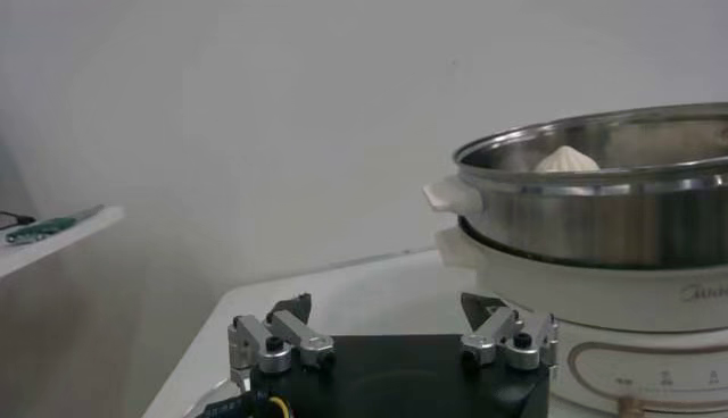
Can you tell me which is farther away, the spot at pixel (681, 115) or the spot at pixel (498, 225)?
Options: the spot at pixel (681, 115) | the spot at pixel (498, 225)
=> the spot at pixel (681, 115)
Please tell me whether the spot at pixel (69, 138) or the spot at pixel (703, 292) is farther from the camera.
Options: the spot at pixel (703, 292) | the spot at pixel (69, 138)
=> the spot at pixel (69, 138)
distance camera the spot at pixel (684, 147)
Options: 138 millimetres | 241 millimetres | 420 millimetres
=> 420 millimetres
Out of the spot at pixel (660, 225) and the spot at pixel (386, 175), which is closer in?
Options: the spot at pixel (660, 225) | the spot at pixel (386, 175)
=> the spot at pixel (660, 225)
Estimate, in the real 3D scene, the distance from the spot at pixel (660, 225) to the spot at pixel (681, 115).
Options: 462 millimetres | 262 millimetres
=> 262 millimetres
